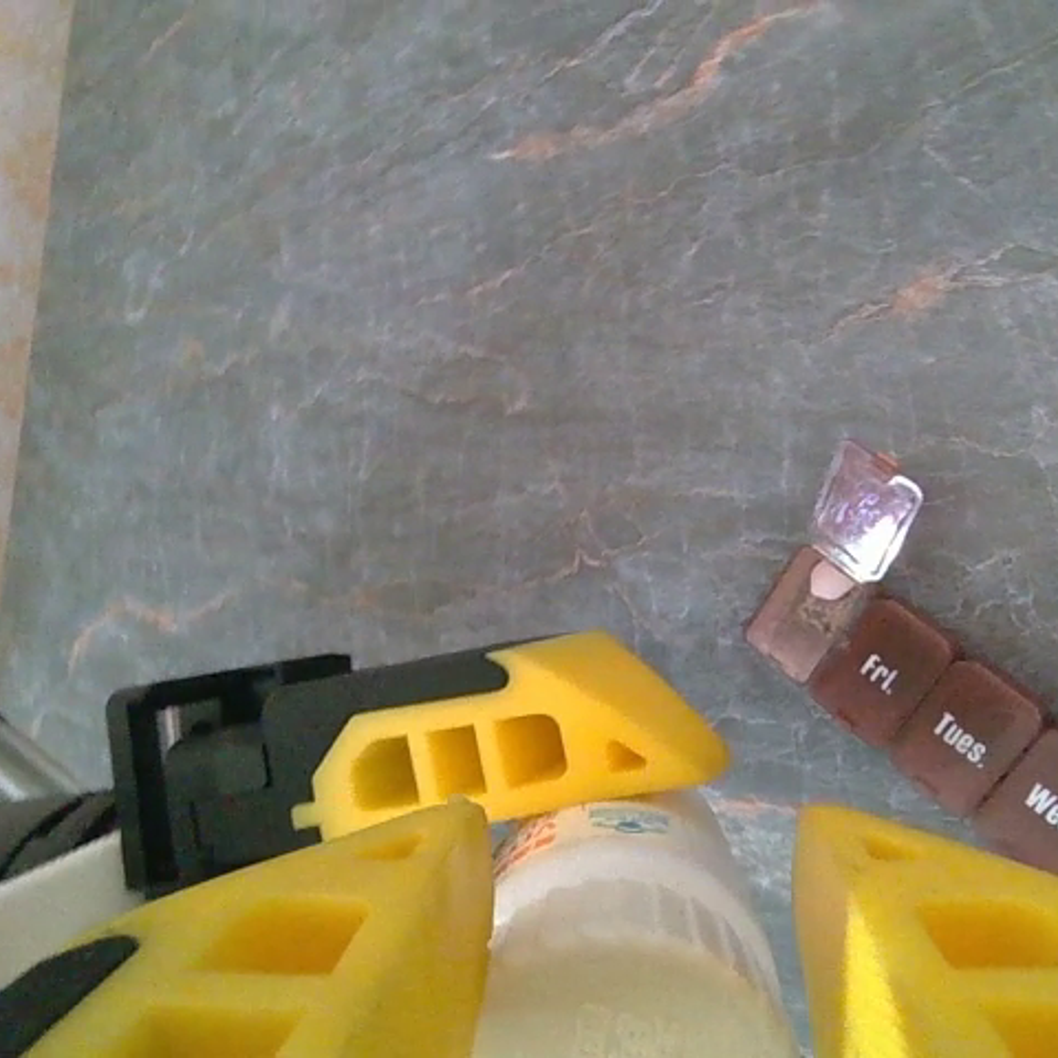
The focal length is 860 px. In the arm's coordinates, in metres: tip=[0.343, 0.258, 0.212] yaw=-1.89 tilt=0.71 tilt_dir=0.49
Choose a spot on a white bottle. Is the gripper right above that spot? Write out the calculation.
White bottle: pixel (629, 948)
Spot straight below the gripper: (967, 656)
Gap right in the image ≈ 0.002 m
Gap up in the image ≈ -0.009 m
Image right, in the arm's axes = (cos(yaw), sin(yaw)) = (cos(-1.89), sin(-1.89)) = (-0.314, -0.949)
Image up, in the arm's axes = (-sin(yaw), cos(yaw)) = (0.949, -0.314)
Move = gap right × image right + gap up × image up = 0.002 × (-0.314, -0.949) + (-0.009) × (0.949, -0.314) = (-0.009, 0.001) m
Goal = tip + move = (0.343, 0.258) + (-0.009, 0.001) = (0.334, 0.259) m
Distance to move = √((-0.009)² + 0.001²) = 0.009 m
Lined up (within 0.02 m)? 0.009 < 0.02, so yes
